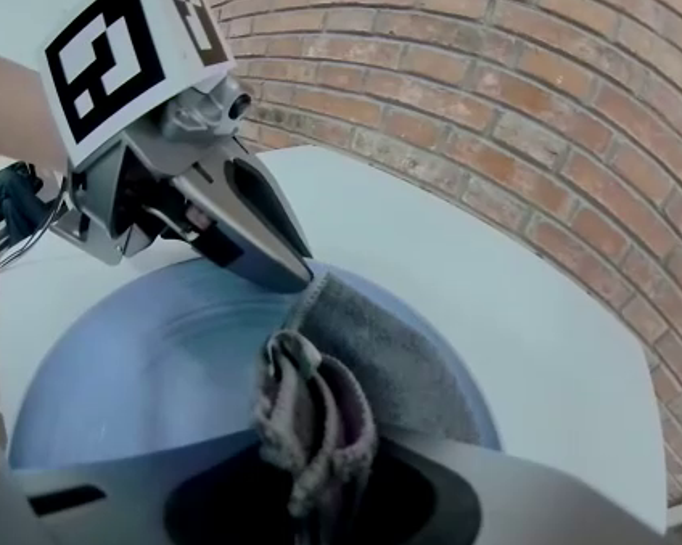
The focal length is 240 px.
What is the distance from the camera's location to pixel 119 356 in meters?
0.106

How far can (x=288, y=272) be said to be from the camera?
0.478ft

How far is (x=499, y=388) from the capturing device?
0.550 ft

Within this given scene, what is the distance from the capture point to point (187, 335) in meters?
0.136

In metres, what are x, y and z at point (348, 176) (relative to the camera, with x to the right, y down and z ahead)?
(0.014, -0.173, 0.426)

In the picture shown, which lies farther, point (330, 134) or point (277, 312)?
point (330, 134)

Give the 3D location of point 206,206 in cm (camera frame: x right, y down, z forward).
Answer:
(-6.1, -3.2, 10.2)

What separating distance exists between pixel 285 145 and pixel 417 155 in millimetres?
348

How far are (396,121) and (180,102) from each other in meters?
0.432

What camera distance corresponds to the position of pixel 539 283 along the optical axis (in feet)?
1.003

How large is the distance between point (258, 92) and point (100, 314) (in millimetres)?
693

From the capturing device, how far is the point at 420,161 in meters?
0.434

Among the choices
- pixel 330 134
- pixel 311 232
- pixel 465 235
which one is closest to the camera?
pixel 311 232

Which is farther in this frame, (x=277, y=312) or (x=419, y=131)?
(x=419, y=131)

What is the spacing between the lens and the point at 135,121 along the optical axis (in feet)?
0.232

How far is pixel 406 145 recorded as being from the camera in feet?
1.427

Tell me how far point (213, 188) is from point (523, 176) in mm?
441

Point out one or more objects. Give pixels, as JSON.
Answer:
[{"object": "folded grey cloth", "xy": [314, 431]}]
